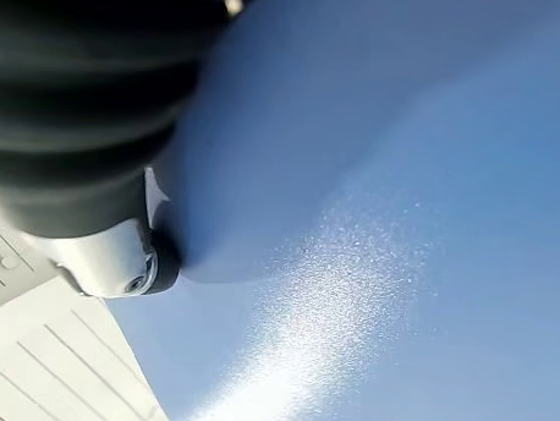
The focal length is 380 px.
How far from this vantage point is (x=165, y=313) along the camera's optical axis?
0.154m

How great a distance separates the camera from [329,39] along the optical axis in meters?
0.072

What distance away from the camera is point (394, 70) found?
70 mm

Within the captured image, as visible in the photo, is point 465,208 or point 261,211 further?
point 261,211

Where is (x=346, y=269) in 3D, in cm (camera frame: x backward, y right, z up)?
(-10.4, 1.8, -1.6)

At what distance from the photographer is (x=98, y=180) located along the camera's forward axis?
2.98 inches

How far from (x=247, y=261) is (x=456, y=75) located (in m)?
0.079

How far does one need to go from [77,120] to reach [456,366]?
0.106 m

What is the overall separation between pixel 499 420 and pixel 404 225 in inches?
2.51

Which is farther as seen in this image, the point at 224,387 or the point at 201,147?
the point at 224,387

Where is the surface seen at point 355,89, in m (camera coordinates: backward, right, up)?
(-0.075, 0.014, 0.023)

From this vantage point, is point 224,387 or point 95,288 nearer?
point 95,288

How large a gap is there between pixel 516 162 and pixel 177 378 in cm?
15.3

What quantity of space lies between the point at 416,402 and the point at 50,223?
0.367 feet

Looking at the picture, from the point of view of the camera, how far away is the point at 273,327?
0.129 meters

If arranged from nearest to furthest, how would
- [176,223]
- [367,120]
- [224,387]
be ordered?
[367,120] < [176,223] < [224,387]

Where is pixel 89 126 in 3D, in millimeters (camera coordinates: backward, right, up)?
(-65, -32, 14)

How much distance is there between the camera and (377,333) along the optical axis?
110 mm

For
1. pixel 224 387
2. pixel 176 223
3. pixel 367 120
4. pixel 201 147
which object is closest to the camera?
pixel 367 120

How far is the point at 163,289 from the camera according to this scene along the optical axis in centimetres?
13.8

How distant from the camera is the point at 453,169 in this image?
0.248 feet

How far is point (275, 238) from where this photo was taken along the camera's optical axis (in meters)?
0.111

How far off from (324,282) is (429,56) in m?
0.064
